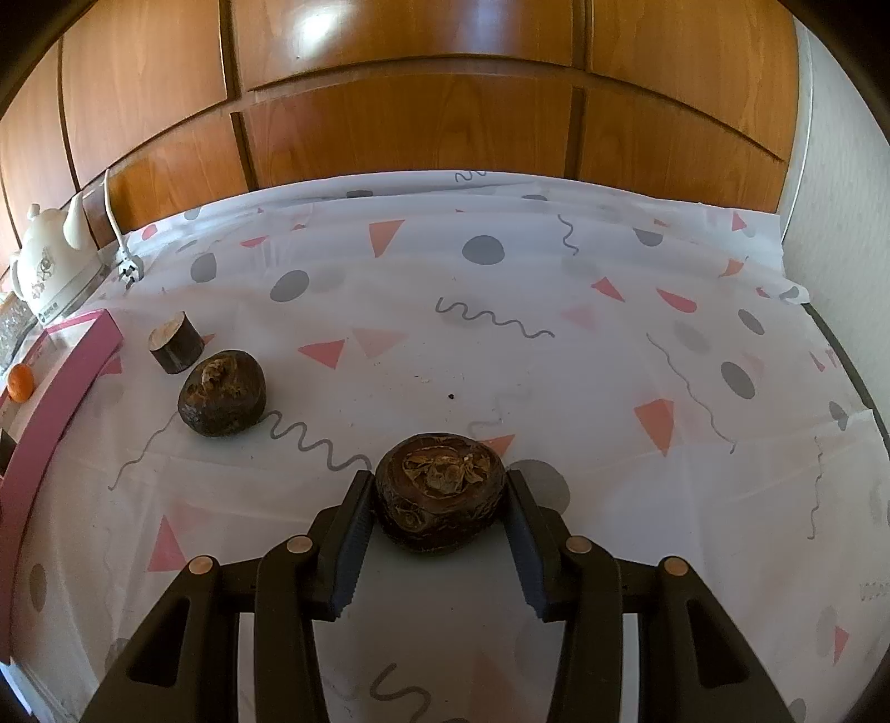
Give me the width of the dark wrinkled round fruit at [437, 485], please. Answer in a sentence.
I'd put it at 1.6 in.
Quick one: depth of the dark wrinkled round fruit at [437, 485]? Tell me briefly.
Somewhere near 3.9 in.
